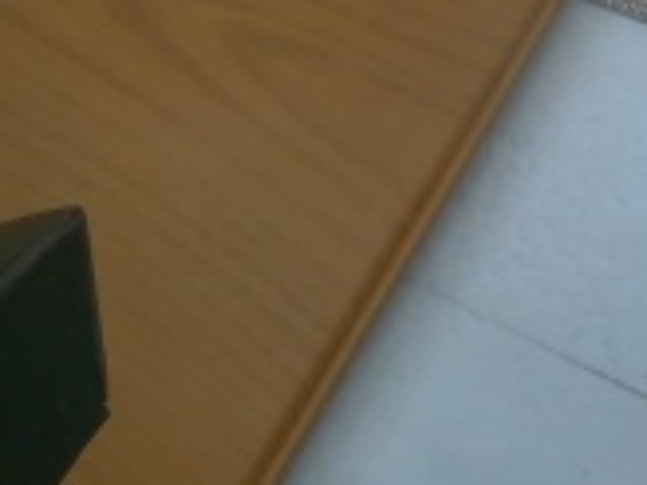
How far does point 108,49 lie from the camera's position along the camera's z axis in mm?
229

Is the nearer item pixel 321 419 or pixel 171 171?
pixel 321 419

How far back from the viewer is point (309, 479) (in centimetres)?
17.6

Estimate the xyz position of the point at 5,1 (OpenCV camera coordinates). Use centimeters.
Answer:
(-8.5, -6.6, 24.2)

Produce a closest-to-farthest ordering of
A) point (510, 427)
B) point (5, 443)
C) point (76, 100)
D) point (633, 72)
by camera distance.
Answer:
point (5, 443)
point (510, 427)
point (633, 72)
point (76, 100)

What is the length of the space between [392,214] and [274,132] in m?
0.037

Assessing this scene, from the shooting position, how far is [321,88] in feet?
0.694

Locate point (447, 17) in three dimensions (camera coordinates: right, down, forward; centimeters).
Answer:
(3.2, -5.7, 21.4)

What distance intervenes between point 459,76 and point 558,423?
3.38 inches

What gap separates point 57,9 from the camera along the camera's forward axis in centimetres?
23.8

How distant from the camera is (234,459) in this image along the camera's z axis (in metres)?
0.178

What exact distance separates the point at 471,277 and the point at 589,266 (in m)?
0.026

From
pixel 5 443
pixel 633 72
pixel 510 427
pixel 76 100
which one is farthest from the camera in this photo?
pixel 76 100

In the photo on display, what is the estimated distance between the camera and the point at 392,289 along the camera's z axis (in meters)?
0.179

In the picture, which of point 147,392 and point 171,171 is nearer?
point 147,392

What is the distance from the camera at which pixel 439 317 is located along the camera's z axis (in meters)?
0.185

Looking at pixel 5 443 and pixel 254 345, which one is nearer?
pixel 5 443

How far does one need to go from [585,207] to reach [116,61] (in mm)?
124

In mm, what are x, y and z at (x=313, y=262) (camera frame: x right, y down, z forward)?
(-2, 4, 193)

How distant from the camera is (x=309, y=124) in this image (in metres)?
0.208

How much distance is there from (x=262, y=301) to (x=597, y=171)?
82 mm

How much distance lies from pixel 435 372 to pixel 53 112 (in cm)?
11.7

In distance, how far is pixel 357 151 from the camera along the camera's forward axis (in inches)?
7.96
